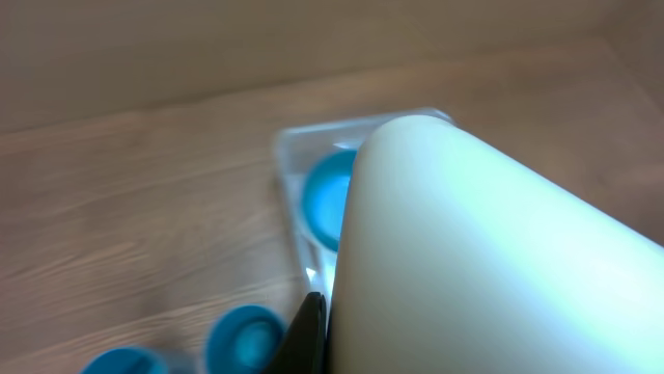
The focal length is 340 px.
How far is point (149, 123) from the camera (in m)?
0.619
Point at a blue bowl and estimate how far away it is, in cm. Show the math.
Pixel: (328, 177)
Edges: (317, 237), (333, 154)
Apparent size = sqrt((333 - 317)**2 + (237 - 154)**2) = 85 px
Physical size ~ 13.2 cm
Distance from the camera = focal length * physical size / apparent size = 340 * 13.2 / 85 = 52.8 cm
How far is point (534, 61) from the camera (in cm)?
79.8
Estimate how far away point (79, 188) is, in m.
0.558
